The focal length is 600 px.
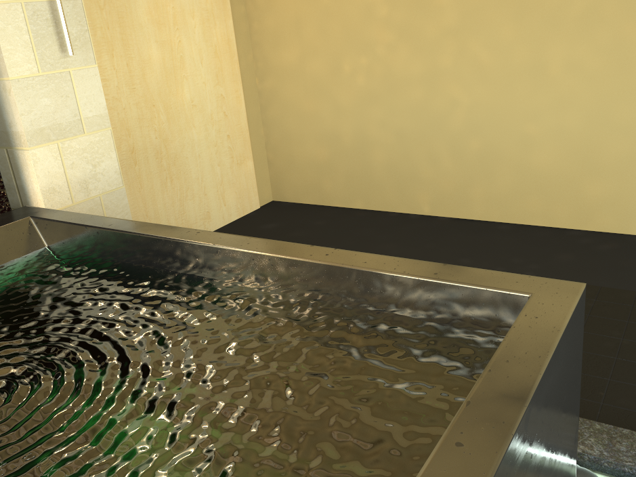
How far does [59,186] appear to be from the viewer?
2.86 metres

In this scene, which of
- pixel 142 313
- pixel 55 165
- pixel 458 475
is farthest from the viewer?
pixel 55 165

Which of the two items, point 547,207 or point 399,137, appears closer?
point 547,207

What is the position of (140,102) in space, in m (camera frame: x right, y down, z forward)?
(-1.06, -0.81, 3.60)

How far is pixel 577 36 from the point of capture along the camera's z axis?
3201mm

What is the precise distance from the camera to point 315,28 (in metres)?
4.05

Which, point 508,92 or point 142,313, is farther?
point 508,92

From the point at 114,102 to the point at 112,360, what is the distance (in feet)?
7.76

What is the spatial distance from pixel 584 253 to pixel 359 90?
1.77 m

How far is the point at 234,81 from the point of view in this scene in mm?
4266

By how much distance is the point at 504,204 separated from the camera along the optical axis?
12.3 ft

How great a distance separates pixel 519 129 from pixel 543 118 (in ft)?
0.50

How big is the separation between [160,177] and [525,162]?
225 centimetres

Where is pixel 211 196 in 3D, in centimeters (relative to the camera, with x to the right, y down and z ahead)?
(-74, -29, 420)

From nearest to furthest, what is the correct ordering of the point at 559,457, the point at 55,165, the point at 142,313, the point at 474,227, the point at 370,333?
the point at 559,457 < the point at 370,333 < the point at 142,313 < the point at 55,165 < the point at 474,227

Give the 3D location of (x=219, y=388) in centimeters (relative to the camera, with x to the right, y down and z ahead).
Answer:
(-21, 32, 129)

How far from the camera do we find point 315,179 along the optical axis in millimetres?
4494

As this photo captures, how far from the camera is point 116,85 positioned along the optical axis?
3.45 m

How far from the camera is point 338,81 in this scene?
410 centimetres

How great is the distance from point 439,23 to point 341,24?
681 millimetres

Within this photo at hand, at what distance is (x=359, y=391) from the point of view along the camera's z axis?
4.00 feet

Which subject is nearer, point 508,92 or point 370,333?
point 370,333

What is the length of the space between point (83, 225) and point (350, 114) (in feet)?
7.91
